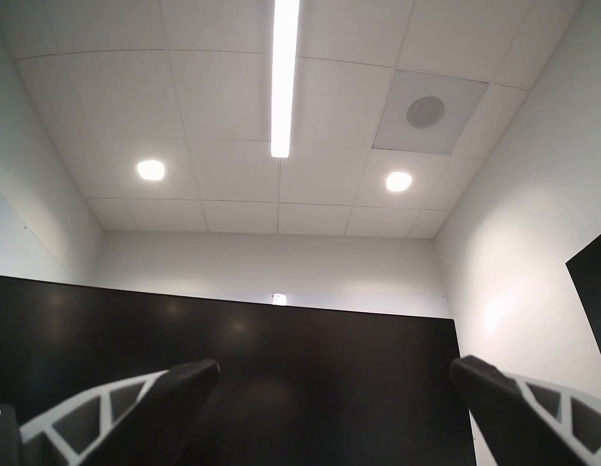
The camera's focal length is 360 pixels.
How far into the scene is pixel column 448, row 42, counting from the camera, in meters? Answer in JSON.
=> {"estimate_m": 1.817}
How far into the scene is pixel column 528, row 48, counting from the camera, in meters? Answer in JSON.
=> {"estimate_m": 1.796}
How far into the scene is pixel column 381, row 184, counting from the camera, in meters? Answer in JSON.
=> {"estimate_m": 2.758}
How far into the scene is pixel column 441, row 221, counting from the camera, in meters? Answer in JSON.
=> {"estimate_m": 3.146}
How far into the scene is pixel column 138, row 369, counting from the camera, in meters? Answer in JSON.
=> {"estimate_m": 0.308}
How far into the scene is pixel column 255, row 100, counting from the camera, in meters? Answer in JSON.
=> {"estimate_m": 2.146}
